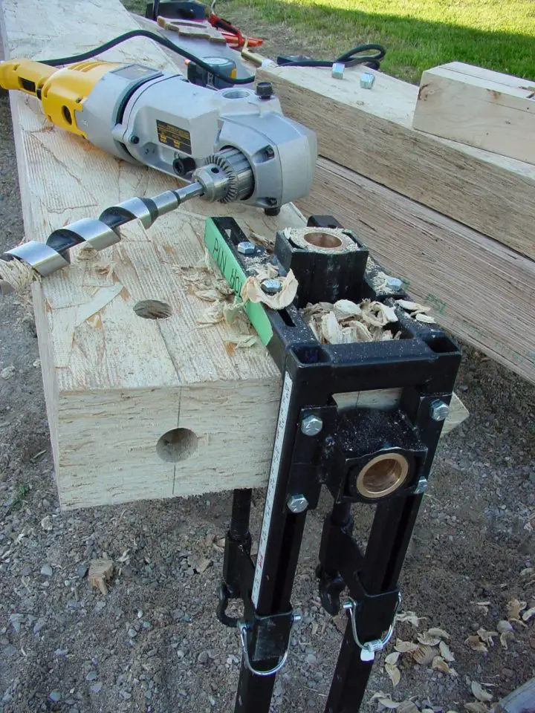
the brass bushing located at (382, 475) major axis length (cm): 5.1
the brass bushing located at (382, 475) distance to camera (cm): 93.2
estimated depth of the green measuring strip (cm): 101.6
